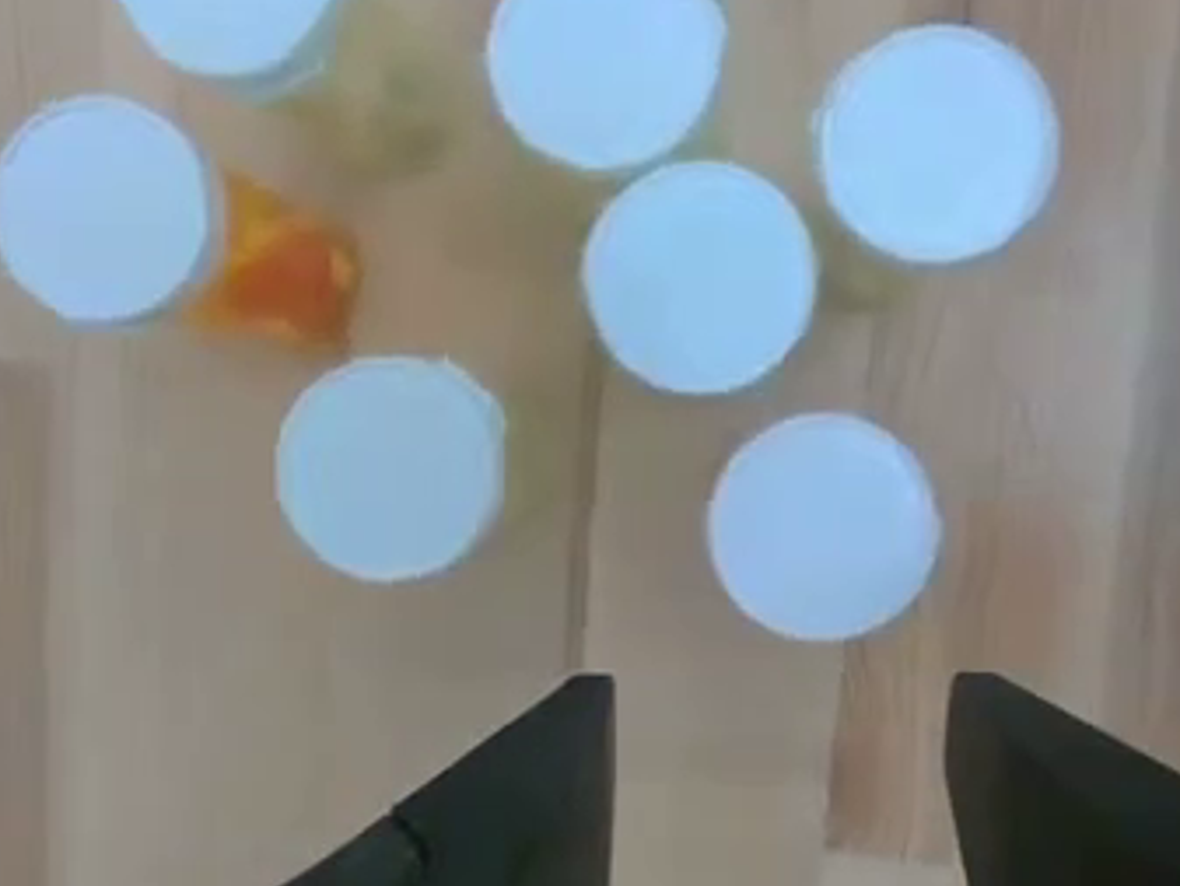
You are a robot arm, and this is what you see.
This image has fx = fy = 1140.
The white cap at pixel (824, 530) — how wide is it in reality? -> 1.0 in
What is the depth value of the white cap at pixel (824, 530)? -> 5.1 in
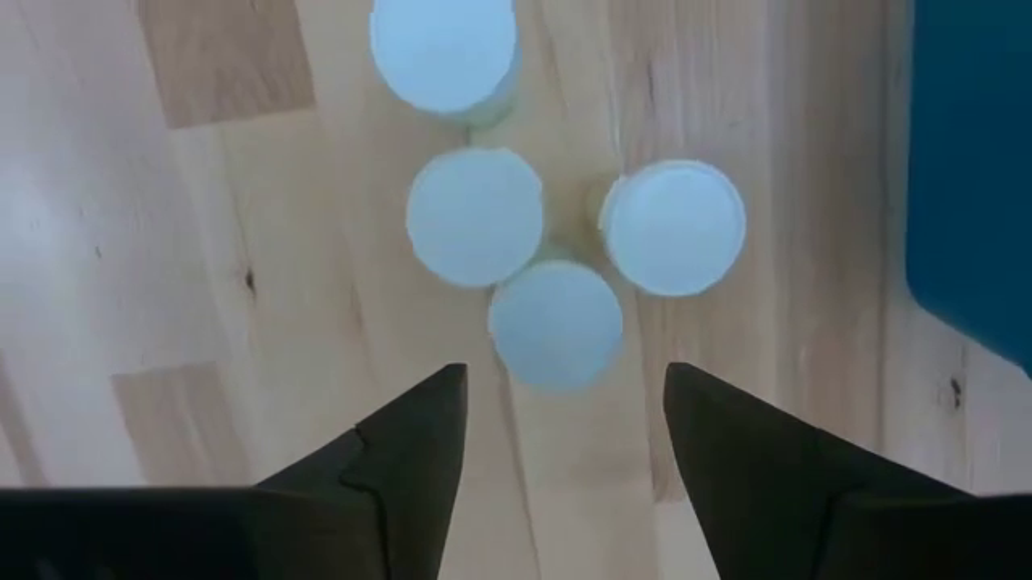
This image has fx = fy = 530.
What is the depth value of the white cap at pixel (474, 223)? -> 3.9 in
